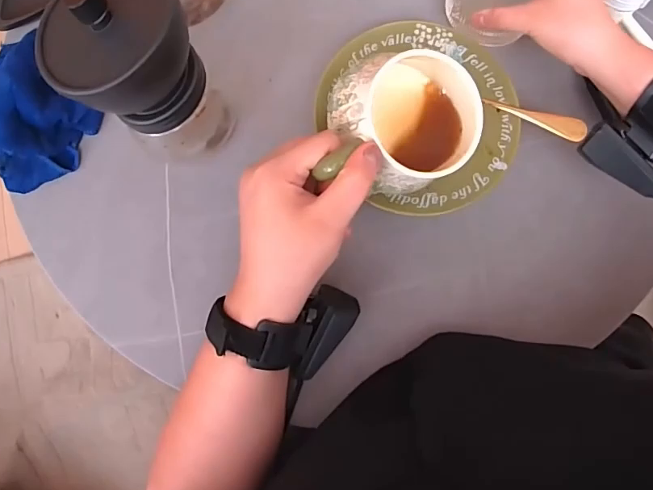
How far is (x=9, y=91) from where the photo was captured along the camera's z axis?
350 mm

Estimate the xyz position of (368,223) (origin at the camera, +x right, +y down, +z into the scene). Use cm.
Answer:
(3.3, -1.7, 39.9)

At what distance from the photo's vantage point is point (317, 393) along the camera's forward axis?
14.77 inches

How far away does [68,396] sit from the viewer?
38.40 inches

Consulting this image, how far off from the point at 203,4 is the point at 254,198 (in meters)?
0.23

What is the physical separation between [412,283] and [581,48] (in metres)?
0.22

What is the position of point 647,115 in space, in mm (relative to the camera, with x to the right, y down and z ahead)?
(216, -81, 277)

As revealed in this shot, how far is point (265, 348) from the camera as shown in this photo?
30.4cm

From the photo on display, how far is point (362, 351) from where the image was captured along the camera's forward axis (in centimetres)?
37.8

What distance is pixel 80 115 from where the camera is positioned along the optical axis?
402 mm

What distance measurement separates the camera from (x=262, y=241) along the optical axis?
0.29 m

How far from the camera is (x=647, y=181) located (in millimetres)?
302

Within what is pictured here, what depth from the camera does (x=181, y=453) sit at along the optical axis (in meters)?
0.33

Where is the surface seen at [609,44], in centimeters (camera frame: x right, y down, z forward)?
(19.4, -13.3, 28.3)

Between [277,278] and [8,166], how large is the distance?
0.29 meters
